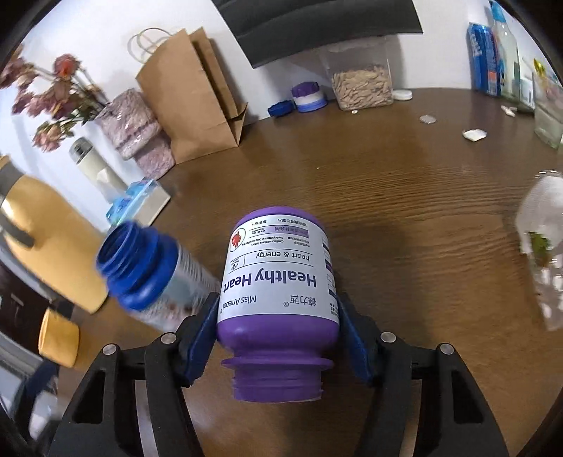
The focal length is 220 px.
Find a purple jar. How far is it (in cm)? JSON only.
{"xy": [278, 307], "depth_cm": 8.3}
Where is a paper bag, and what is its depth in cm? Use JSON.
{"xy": [182, 83], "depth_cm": 29.2}
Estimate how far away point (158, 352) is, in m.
0.06
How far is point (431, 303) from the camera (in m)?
0.11
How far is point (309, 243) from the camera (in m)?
0.11
